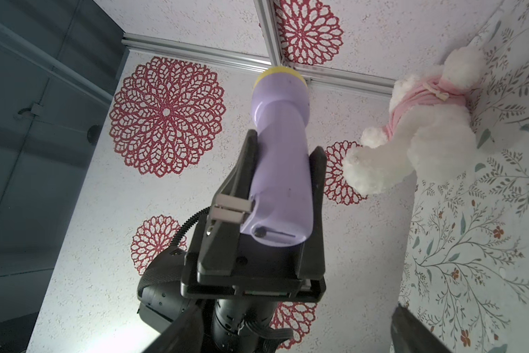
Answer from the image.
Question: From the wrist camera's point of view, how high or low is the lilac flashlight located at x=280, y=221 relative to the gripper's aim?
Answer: 2.8cm up

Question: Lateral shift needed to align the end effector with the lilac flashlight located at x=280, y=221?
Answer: 0.9cm to the left

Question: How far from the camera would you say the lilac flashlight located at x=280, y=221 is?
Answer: around 10.7cm

